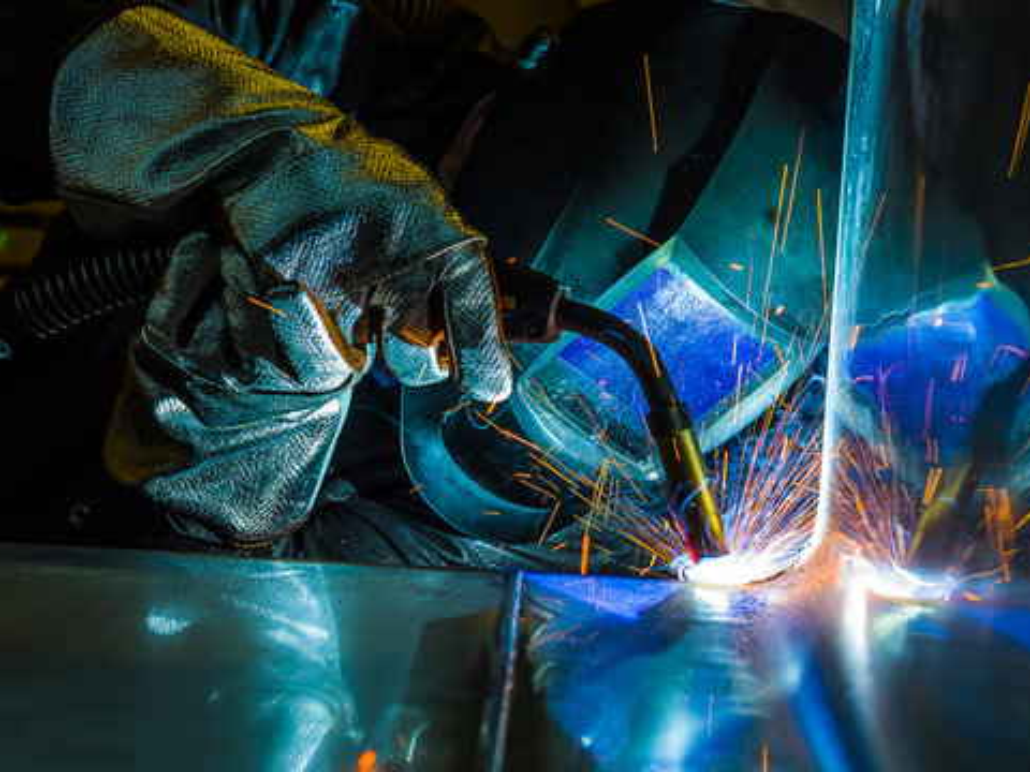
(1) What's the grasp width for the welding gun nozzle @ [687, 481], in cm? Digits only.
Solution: 1.9
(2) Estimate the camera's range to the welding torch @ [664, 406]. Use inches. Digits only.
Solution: 17.2
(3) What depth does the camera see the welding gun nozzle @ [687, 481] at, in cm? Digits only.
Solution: 42.0
